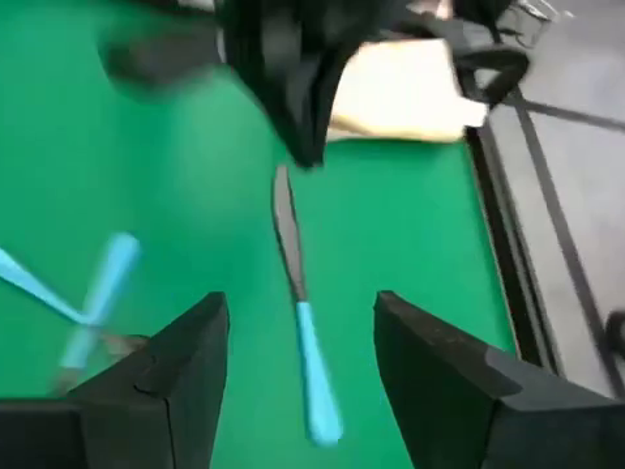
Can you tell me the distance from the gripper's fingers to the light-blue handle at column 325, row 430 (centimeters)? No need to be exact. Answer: approx 22 cm
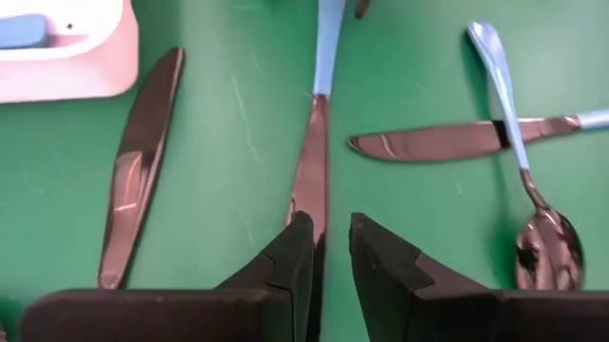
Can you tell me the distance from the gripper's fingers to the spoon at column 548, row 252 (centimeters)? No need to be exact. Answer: approx 11 cm
